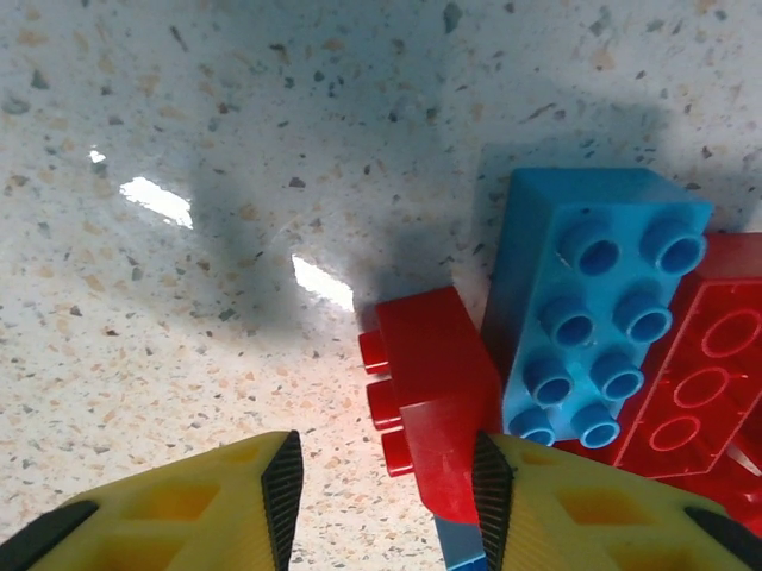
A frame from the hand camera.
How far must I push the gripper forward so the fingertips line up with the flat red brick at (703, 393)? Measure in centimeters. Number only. 1.9
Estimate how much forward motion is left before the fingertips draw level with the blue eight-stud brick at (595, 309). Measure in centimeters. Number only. 1.3
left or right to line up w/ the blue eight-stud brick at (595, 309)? right
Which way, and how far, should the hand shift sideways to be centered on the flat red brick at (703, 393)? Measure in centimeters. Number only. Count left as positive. -7.5
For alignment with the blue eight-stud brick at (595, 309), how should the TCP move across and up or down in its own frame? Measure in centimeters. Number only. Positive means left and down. (-4.1, -2.7)
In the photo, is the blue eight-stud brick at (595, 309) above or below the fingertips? above
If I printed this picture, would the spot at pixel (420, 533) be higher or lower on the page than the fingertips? lower
